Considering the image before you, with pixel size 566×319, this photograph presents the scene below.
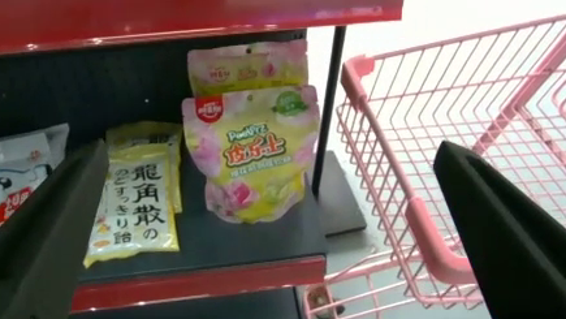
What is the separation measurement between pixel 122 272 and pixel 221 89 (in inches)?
11.49

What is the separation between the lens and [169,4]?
30.6 centimetres

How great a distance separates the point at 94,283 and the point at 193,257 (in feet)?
0.46

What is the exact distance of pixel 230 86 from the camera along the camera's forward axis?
1.997 feet

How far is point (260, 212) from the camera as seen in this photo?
0.64 meters

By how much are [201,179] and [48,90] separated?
0.947 ft

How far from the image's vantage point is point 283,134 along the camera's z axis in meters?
0.57

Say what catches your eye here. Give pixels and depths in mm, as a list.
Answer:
- pink cart (436, 248): 380 mm

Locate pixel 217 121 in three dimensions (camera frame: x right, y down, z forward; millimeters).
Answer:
(-85, -48, 543)

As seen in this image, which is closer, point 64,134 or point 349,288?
point 64,134

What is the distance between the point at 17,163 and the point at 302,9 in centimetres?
51.8

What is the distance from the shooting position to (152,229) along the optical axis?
0.60 metres

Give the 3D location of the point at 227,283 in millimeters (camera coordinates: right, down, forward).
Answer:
(-81, 176, 598)

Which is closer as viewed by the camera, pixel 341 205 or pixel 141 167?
pixel 141 167

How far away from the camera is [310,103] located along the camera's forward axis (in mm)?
571

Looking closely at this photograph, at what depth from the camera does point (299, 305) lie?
38.70 inches

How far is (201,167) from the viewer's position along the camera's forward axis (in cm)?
57.2

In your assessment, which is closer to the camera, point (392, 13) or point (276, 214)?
point (392, 13)
